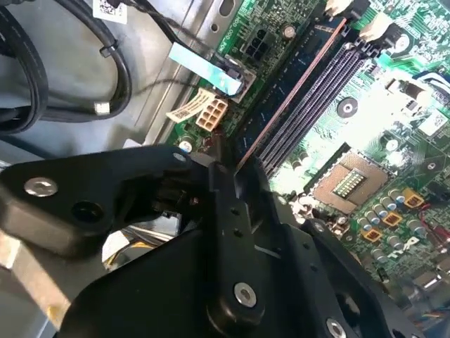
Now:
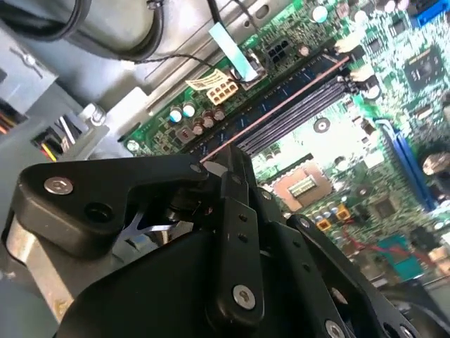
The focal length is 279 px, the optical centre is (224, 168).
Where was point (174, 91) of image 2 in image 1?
[167, 129]
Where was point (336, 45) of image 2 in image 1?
[327, 8]
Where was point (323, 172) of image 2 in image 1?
[369, 159]
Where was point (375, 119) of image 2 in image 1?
[417, 76]
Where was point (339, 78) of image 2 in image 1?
[347, 45]
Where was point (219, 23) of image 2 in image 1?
[176, 44]
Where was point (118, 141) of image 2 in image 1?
hidden
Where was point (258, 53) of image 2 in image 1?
[237, 55]
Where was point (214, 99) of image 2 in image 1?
[207, 125]
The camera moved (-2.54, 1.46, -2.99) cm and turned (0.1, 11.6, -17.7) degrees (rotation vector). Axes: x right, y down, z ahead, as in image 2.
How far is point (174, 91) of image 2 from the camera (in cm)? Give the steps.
In image 1: (167, 129)
Lens distortion: small
Corrected for the turn = (167, 129) rotated by (-0.1, -11.6, 17.7) degrees = (122, 102)
Parallax in x = 122 - 174 = -52 px
Pixels from centre = 122 - 224 = -102 px
Depth = (focal length * move right - pixels from centre * move ahead) / parallax = (279 * (-2.54) - (-102) * (-2.99)) / (-52) = (-708.66 - 304.98) / (-52) = -1013.64 / (-52) = 19.5 cm
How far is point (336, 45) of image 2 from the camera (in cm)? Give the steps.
In image 1: (327, 8)
Lens distortion: small
Corrected for the turn = (327, 8) rotated by (-0.1, -11.6, 17.7) degrees = (307, 47)
Parallax in x = 307 - 336 = -29 px
Pixels from centre = 307 - 224 = 83 px
Depth = (focal length * move right - pixels from centre * move ahead) / parallax = (279 * (-2.54) - 83 * (-2.99)) / (-29) = (-708.66 - (-248.17)) / (-29) = -460.49 / (-29) = 15.9 cm
